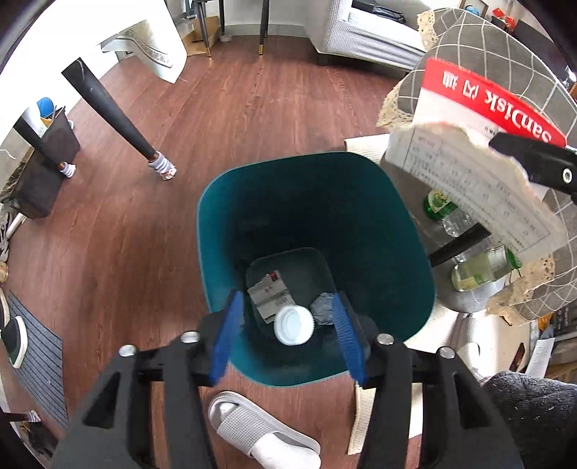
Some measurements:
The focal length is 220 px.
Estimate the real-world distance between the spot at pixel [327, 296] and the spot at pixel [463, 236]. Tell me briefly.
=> 11.0 inches or so.
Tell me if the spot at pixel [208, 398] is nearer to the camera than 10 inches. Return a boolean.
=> false
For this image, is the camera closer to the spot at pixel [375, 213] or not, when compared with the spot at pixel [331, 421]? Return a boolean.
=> true
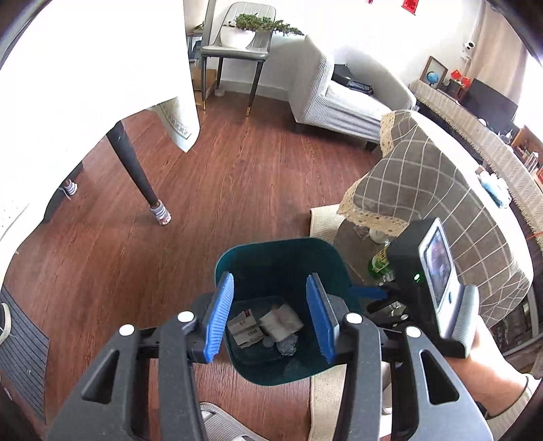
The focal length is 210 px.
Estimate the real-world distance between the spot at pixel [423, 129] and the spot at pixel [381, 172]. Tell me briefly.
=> 4.5 inches or so.
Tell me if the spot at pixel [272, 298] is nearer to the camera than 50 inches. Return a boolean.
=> true
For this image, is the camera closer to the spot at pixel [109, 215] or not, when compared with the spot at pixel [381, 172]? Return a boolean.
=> false
